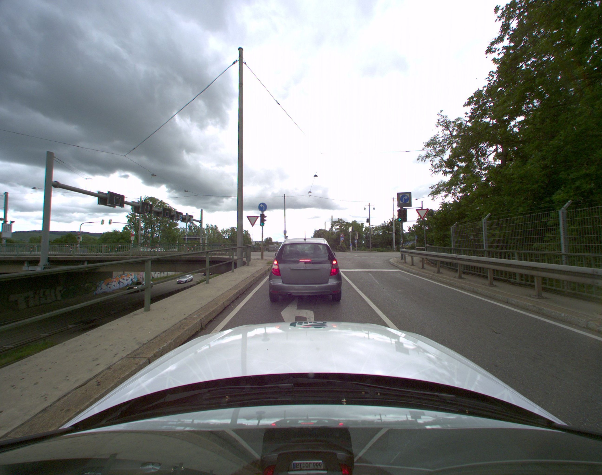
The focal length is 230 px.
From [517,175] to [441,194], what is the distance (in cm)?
1222

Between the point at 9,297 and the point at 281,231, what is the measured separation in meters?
35.1

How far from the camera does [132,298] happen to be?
33163mm

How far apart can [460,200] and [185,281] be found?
163 ft

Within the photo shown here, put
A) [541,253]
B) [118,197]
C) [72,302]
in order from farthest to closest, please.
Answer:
[72,302] → [118,197] → [541,253]

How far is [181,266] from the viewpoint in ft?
60.2

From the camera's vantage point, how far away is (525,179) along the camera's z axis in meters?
8.95

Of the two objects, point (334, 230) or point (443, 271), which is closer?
point (443, 271)

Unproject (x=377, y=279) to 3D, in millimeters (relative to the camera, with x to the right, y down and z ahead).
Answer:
(2730, 1604, 8457)

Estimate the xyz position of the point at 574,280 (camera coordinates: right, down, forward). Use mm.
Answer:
(5256, 859, 4402)

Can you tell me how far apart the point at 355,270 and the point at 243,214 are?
6.46 m

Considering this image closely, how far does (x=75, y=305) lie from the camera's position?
98.5 ft

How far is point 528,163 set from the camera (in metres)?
8.01

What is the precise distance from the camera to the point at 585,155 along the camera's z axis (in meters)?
7.87

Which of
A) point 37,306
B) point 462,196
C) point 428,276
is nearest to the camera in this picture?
point 428,276

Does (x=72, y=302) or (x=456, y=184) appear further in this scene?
(x=72, y=302)

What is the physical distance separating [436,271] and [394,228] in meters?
40.5

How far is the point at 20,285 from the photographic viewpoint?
2659cm

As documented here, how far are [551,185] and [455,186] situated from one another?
20.2 ft

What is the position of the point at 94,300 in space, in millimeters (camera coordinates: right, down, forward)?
(-30656, 9293, 32843)

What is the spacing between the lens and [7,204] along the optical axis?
39008mm

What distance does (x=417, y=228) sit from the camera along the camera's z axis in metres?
46.1
